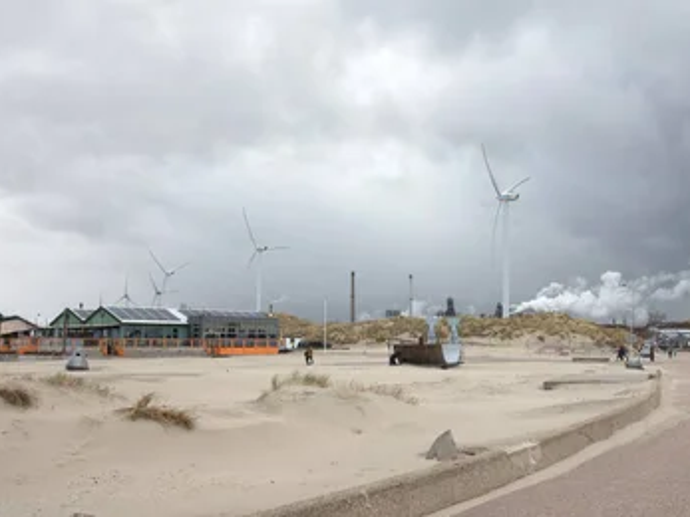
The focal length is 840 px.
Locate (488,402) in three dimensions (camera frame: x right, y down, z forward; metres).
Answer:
(3.94, 3.98, 22.99)

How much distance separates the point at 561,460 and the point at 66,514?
7.20m

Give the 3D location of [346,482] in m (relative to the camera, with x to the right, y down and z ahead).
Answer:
(0.03, 2.47, 9.37)

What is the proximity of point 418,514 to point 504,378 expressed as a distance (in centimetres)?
3019

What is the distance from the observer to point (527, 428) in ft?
50.3

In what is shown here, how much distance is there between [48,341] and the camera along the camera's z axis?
75.0m

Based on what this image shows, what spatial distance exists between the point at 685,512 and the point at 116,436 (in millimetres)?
7134

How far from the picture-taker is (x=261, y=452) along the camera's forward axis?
1175 centimetres

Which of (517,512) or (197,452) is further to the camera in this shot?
(197,452)

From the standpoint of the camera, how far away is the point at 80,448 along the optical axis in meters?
10.9

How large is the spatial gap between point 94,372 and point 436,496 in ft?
95.4

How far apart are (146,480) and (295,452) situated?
289cm

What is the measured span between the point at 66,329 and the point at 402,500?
7678 cm

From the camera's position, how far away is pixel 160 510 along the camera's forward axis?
25.8 feet

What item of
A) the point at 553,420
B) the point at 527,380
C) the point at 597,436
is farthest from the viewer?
the point at 527,380

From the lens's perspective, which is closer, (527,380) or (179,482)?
(179,482)

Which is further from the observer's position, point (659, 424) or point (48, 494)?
point (659, 424)

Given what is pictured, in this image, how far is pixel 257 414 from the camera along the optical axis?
13919 millimetres

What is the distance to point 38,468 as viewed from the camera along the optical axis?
32.7ft

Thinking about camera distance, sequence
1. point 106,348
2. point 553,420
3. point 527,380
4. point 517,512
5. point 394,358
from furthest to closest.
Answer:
point 106,348 > point 394,358 > point 527,380 > point 553,420 > point 517,512

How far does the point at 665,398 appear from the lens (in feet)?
85.6

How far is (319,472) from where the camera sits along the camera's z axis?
10.3m

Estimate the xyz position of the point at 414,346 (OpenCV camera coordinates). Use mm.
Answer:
(4771, 6044, 57441)
